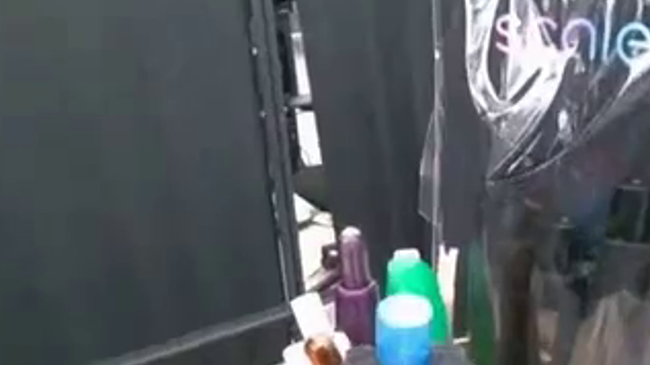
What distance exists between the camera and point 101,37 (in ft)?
3.565

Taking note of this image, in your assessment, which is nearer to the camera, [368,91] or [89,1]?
[89,1]

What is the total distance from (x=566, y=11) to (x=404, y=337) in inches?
2.35

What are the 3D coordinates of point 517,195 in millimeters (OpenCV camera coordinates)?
(35, 3, 120)

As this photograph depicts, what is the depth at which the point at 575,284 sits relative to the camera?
4.63 inches

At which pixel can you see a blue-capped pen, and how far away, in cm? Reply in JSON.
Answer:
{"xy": [402, 325], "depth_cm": 9.8}

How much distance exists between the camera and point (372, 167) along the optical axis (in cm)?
135.2

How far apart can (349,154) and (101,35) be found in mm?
507

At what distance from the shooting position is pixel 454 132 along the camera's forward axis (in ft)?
0.420

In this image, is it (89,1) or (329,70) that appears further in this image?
(329,70)

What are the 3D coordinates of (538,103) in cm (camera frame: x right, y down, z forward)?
(3.6, -1.3, 11.5)

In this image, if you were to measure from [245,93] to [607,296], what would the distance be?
3.659 feet

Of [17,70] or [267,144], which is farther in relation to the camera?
[267,144]

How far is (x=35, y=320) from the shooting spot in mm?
1151

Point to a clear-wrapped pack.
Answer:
(597, 193)

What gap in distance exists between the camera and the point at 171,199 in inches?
47.06

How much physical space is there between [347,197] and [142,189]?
1.358 ft

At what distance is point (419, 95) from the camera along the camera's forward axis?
1.324 m

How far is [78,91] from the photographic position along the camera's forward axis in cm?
109.3
